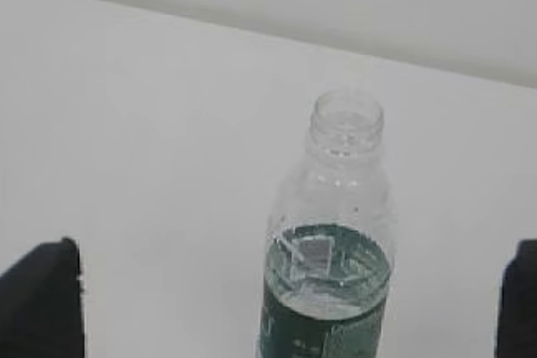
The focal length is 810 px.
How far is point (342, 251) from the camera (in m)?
0.34
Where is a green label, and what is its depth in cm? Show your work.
Location: (315, 353)
Edges: (260, 334), (377, 349)
Span in the image = √((377 − 260)² + (349 − 334)²) = 118 px
Actual span ≈ 5.6 cm
Distance from the camera = focal length × actual span ÷ span in the image = 810 × 5.6 ÷ 118 = 38.4 cm
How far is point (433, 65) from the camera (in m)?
0.68
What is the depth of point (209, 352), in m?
0.43
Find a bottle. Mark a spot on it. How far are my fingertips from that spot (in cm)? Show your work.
Where the fingertips would meet: at (287, 275), depth ≈ 12.1 cm
Bottle: at (330, 237), depth ≈ 34.1 cm
Forward = object depth − fingertip depth = 34.1 − 12.1 = 22.0 cm
Right of the fingertips ≈ 1.6 cm
Down from the fingertips ≈ 3.0 cm
Distance = √(forward² + right² + down²) = √(22.0² + 1.6² + 3.0²) = 22.3 cm
